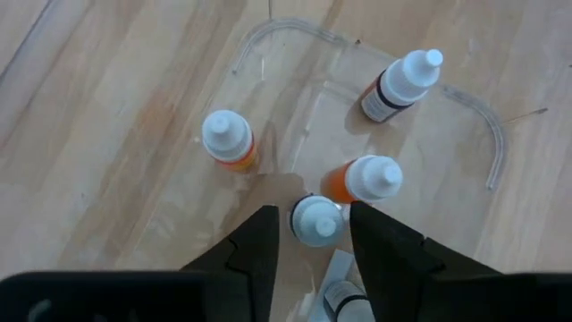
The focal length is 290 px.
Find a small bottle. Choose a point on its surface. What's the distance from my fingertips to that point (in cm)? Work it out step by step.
Where the fingertips would meet: pixel (315, 212), depth: about 10.9 cm
Small bottle: pixel (398, 88), depth: about 10.9 cm
Forward = object depth - fingertip depth = 10.9 - 10.9 = 0.0 cm
Right of the fingertips: about 3.2 cm
Down from the fingertips: about -4.7 cm
Total distance = sqrt(forward^2 + right^2 + down^2) = sqrt(0.0^2 + 3.2^2 + (-4.7)^2) = 5.7 cm
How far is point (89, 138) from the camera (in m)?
0.134
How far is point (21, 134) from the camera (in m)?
0.133
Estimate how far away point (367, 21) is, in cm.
15.1
